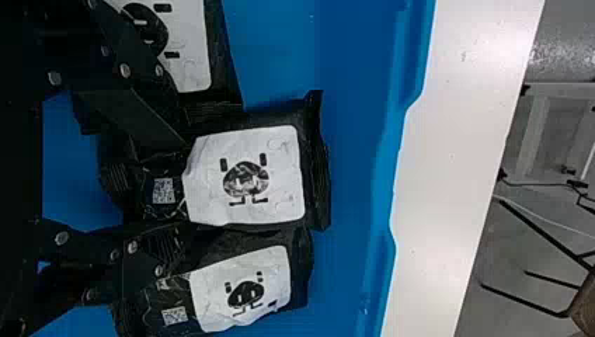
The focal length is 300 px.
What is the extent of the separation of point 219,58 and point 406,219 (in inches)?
8.68

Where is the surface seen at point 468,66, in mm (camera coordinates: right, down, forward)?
(144, -85, 255)

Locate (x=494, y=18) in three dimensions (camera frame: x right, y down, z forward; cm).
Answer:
(16.3, -12.3, 24.9)

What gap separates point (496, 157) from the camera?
306mm

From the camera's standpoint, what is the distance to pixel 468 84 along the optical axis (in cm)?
26.2

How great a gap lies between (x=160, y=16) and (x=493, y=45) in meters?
0.261

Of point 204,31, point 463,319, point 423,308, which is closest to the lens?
point 204,31

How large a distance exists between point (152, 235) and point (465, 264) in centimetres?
34.3

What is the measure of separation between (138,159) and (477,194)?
1.031 feet

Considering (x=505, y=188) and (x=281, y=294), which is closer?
(x=281, y=294)

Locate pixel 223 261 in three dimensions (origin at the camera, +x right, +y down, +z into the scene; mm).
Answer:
(-48, 61, 197)

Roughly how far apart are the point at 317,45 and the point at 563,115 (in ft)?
6.199

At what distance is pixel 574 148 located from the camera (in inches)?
64.54

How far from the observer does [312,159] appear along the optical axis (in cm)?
18.1

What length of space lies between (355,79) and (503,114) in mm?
198

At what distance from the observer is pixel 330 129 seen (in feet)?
0.667

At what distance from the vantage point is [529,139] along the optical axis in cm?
90.2

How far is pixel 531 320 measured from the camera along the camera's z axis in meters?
2.148

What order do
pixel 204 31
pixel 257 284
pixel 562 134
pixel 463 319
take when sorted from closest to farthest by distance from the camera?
pixel 204 31 → pixel 257 284 → pixel 562 134 → pixel 463 319

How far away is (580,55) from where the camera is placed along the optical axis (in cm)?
147.6

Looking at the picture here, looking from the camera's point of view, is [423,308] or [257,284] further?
[423,308]

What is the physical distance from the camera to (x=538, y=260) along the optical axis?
1913mm
